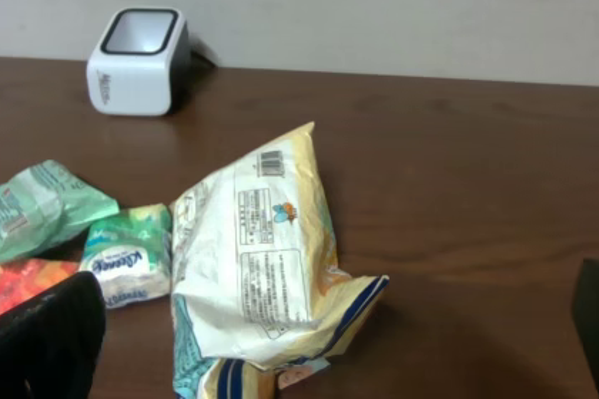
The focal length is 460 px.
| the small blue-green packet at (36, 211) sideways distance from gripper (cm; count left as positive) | +19.3 |
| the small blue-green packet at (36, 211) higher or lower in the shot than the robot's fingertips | higher |
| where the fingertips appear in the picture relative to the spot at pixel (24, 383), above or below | above |
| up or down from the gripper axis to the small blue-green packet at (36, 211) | down |
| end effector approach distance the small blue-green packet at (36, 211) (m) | 0.181 |
